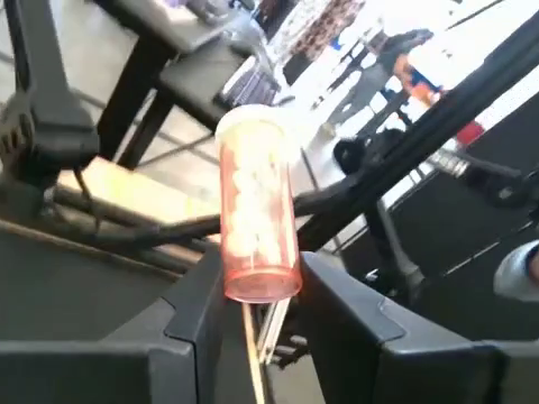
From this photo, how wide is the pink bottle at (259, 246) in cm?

2.2 cm

